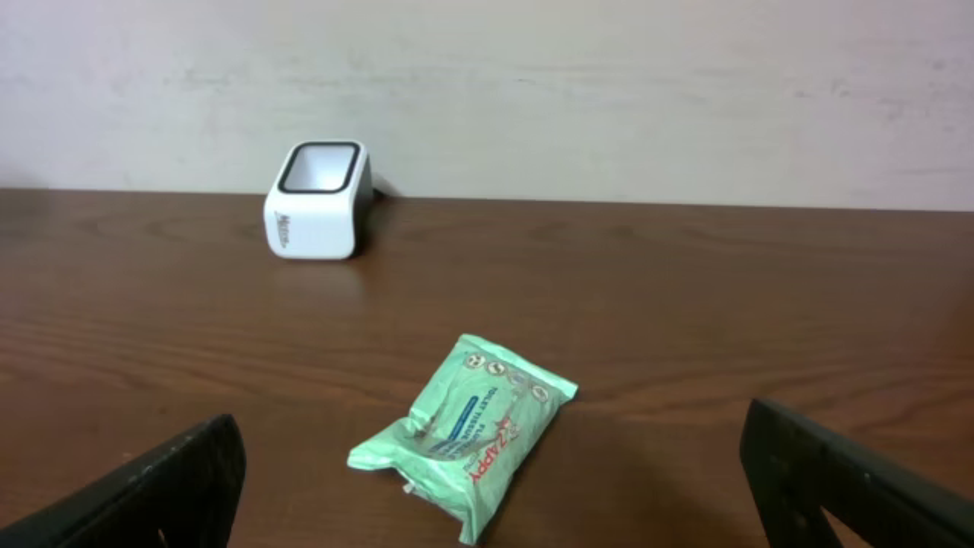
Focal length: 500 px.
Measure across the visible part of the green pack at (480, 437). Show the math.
True span ≈ 7.0 cm
Edges: (418, 395), (519, 463)
Span in pixels = sqrt((519 - 418)^2 + (463 - 395)^2) = 122 px
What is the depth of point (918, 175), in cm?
54.8
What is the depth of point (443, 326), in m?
0.400
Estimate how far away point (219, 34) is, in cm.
55.3
